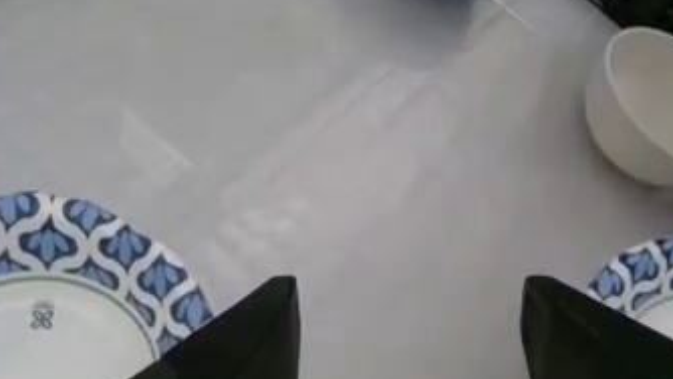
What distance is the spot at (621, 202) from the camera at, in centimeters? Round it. ~58 centimeters
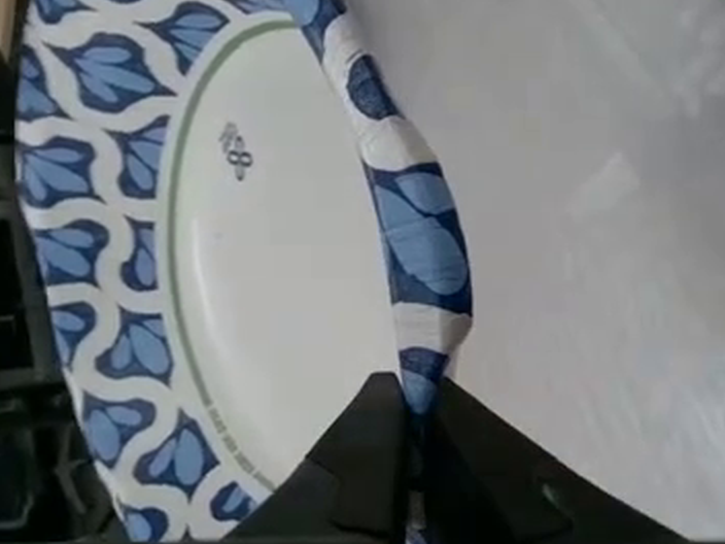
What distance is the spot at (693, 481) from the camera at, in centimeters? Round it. ~35 centimeters
